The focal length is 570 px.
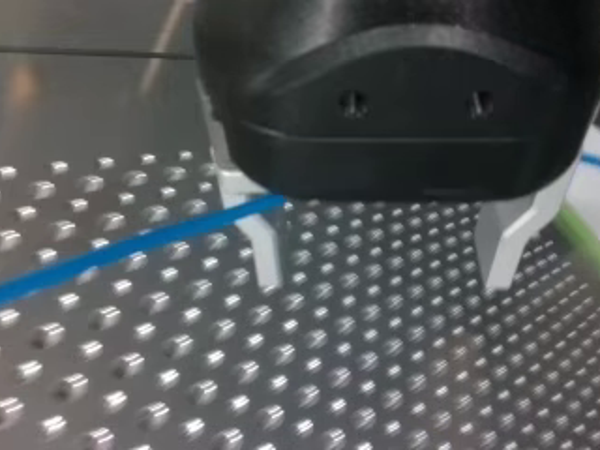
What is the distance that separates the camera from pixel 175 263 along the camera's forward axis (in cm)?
24.1

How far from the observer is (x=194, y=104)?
0.312m

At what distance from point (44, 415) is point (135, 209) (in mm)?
94

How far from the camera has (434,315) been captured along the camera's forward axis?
302mm

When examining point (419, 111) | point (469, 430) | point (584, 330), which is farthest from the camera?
point (584, 330)

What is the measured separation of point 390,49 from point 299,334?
192 millimetres

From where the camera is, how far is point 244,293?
248 millimetres

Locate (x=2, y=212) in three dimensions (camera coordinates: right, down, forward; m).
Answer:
(-0.108, -0.004, 0.217)

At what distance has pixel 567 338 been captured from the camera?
353mm

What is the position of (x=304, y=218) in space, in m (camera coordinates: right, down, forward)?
(0.002, -0.003, 0.298)

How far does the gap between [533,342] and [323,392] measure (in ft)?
0.532

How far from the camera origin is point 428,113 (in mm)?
78

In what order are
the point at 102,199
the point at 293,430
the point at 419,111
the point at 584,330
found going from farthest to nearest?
the point at 584,330 > the point at 102,199 > the point at 293,430 > the point at 419,111

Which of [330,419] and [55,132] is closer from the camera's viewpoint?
[330,419]

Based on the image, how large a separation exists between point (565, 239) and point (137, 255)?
13.52 inches

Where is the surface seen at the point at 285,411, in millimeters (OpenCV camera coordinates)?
(-5, 73, 222)

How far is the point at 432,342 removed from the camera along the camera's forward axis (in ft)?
0.944

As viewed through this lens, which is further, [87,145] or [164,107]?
[164,107]

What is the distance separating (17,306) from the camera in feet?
0.651

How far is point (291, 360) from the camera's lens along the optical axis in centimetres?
23.8

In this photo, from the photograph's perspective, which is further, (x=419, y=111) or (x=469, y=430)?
(x=469, y=430)

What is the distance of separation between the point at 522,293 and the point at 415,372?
0.130 m

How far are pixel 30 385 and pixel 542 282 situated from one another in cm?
31.9
